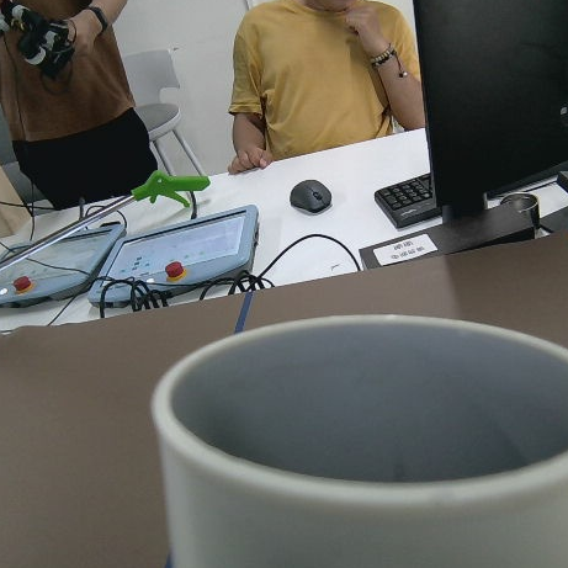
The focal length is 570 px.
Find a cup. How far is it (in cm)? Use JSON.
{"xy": [364, 449], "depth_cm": 12.4}
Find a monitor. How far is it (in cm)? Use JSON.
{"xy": [516, 65], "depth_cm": 64.9}
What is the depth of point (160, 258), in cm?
105.0
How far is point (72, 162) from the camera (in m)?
1.698
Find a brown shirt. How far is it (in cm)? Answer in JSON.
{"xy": [90, 94], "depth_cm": 164.4}
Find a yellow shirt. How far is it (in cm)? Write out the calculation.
Position in the image: (306, 75)
Opposite edges: (233, 89), (369, 57)
Apparent span = sqrt((369 - 233)**2 + (89 - 57)**2) = 140 px
Physical span ~ 40.2 cm
Depth = focal length * physical span / apparent span = 570 * 40.2 / 140 = 163.7 cm
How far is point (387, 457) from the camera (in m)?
0.123
